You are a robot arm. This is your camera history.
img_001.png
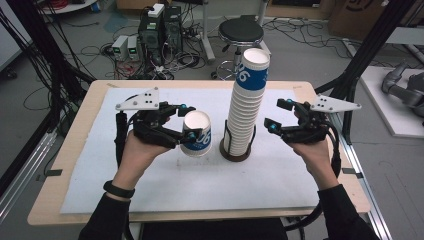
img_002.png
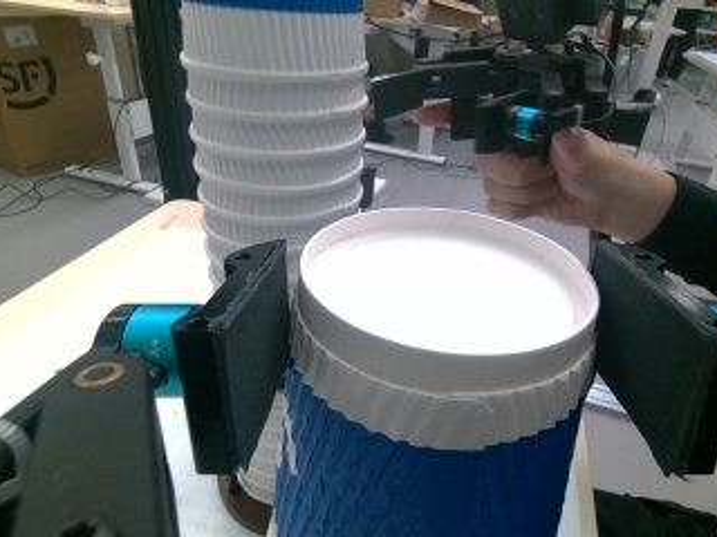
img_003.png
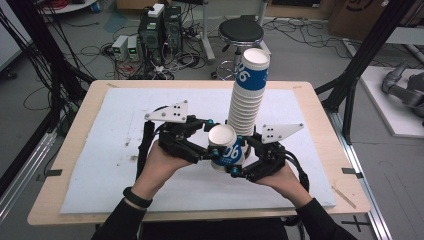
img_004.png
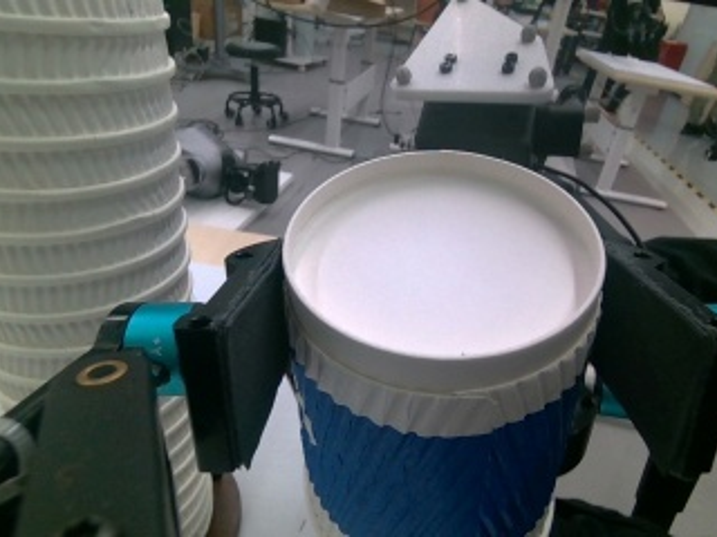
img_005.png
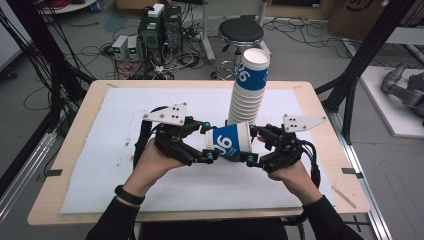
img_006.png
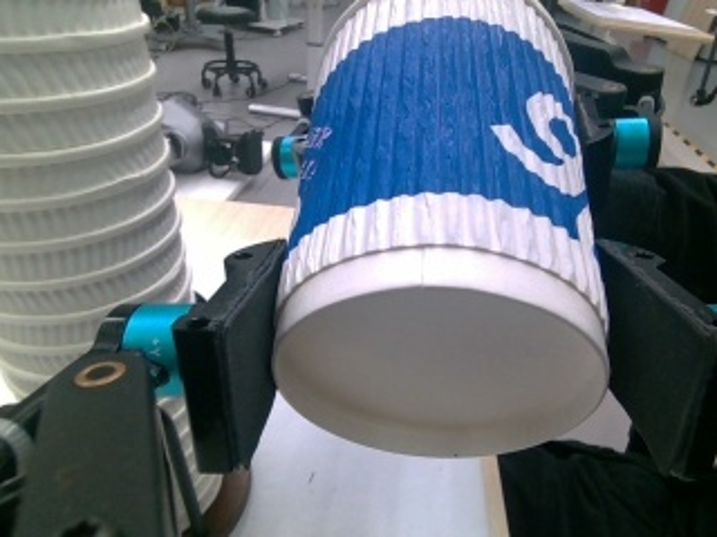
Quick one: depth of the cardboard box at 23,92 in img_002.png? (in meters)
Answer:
About 2.22 m.
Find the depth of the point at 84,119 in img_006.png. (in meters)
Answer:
About 0.15 m.
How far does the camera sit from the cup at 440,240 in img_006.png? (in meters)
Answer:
About 0.08 m.
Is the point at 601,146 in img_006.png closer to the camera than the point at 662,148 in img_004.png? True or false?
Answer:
True.
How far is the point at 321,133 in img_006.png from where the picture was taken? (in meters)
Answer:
About 0.11 m.
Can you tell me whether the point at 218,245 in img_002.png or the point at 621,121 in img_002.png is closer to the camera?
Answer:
The point at 218,245 in img_002.png.
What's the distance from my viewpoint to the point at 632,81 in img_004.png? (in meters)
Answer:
About 2.24 m.
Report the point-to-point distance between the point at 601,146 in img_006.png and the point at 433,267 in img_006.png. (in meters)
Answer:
About 0.12 m.
